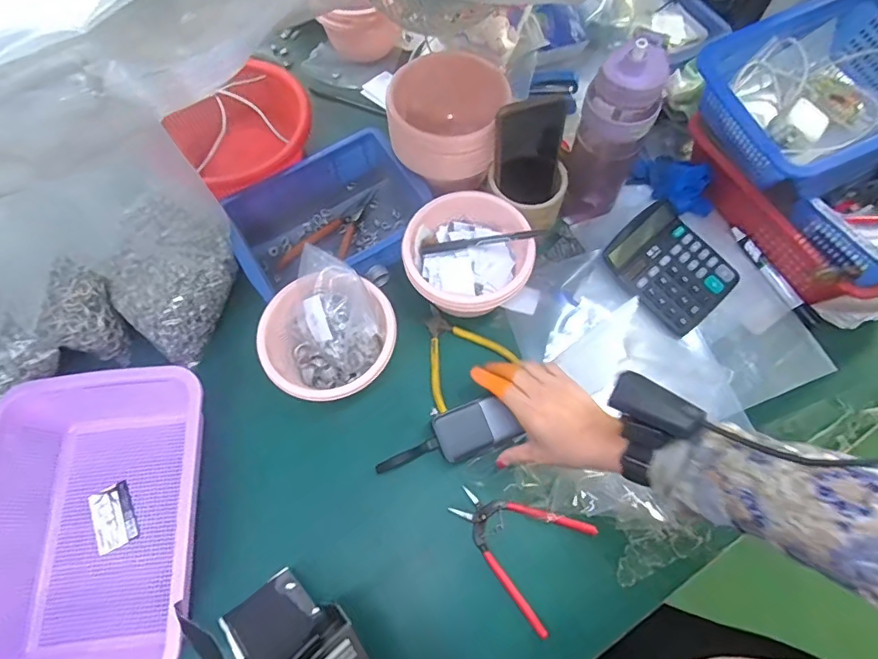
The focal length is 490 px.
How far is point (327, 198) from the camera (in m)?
0.63
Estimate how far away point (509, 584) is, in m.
0.52
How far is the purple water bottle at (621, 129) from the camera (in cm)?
59.2
